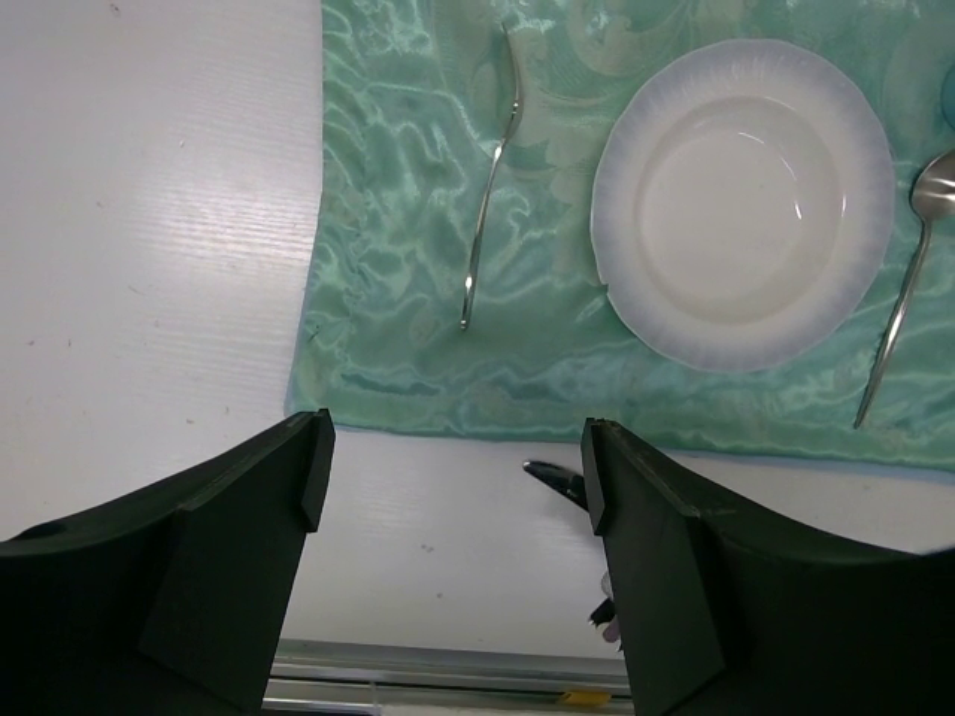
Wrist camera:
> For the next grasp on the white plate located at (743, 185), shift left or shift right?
right
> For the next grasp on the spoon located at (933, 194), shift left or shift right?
right
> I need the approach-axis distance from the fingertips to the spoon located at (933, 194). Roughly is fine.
28 centimeters
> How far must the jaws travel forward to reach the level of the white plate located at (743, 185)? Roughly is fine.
27 centimeters
